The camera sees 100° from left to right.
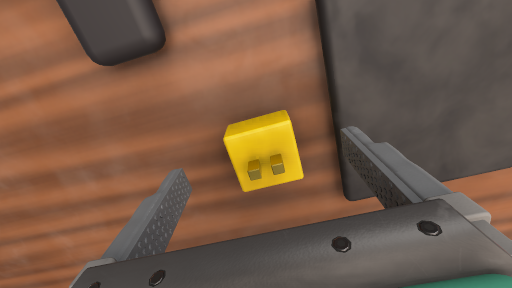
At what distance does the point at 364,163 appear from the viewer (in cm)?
11.2

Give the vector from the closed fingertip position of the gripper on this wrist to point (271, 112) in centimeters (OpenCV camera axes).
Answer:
(1.1, -4.3, 5.7)

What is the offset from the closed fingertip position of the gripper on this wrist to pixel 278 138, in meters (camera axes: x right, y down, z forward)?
(0.015, -0.017, 0.031)

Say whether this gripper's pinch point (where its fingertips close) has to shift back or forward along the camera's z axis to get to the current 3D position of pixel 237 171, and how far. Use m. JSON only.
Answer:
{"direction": "forward", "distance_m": 0.045}

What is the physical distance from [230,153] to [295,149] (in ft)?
0.186

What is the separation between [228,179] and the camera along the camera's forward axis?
24.3 centimetres

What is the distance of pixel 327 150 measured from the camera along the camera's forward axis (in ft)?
0.743

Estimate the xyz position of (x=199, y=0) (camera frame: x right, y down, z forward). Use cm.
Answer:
(-4.5, -11.3, 17.1)

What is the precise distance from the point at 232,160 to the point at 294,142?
57mm

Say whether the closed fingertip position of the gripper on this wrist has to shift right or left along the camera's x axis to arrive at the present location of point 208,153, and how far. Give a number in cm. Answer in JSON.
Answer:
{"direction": "left", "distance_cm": 5.4}

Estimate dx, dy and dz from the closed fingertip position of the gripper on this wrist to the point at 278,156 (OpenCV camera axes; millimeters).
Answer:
(15, -1, 32)

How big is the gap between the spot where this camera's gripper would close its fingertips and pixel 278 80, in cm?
8.4

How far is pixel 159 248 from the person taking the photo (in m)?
0.109

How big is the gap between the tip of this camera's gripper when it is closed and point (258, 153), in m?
0.037

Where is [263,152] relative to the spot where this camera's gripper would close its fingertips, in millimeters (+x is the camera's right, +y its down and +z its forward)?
(3, -5, 36)

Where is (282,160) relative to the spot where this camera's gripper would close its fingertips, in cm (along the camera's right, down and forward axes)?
(1.8, 0.2, 2.6)

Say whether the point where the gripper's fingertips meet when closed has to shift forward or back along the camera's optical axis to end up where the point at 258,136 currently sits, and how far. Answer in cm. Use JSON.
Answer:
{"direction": "forward", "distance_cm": 3.0}

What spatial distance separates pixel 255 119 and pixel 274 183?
63 millimetres

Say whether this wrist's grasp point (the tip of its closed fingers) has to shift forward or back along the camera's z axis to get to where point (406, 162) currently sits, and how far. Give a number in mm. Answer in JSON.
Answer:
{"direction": "back", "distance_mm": 58}

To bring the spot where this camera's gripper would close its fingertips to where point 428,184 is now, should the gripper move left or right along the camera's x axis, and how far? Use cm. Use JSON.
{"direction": "right", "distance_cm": 6.0}
